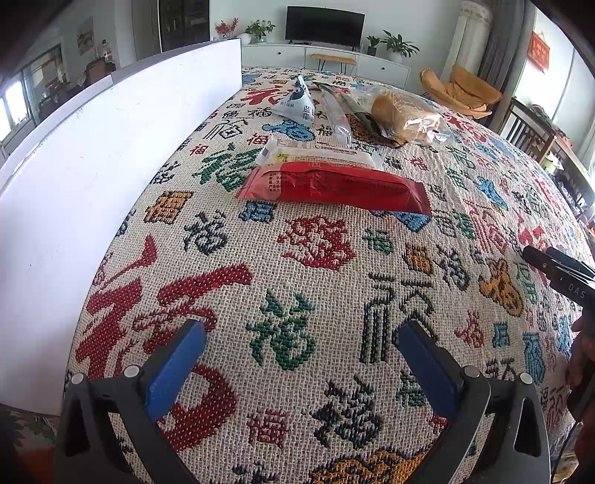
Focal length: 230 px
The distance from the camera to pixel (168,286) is 0.119 m.
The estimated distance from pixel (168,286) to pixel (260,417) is 0.089 m.
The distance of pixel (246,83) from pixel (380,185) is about 0.378 m.
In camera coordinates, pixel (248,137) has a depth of 0.210 m.
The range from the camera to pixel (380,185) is 0.134 m.
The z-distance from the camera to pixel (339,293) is 0.126 m.
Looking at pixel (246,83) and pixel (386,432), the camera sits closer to pixel (386,432).
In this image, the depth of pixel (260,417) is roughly 0.087 m.
